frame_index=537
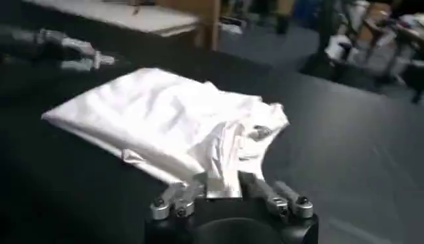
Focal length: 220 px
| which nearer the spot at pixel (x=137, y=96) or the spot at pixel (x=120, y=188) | the spot at pixel (x=120, y=188) |
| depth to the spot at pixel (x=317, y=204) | 25 centimeters |
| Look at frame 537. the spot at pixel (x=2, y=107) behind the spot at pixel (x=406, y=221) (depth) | 10 centimeters |
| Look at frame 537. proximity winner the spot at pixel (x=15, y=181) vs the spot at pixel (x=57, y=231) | the spot at pixel (x=57, y=231) |
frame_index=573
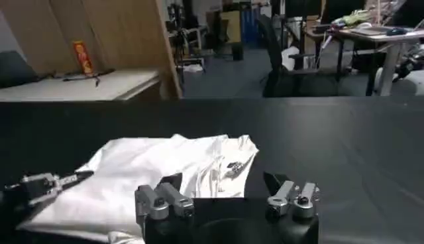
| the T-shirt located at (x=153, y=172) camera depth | 35 centimeters |
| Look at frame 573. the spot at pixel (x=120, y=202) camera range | 31 centimeters |
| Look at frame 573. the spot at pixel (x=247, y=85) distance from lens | 361 centimeters |
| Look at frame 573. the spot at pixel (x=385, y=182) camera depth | 31 centimeters |
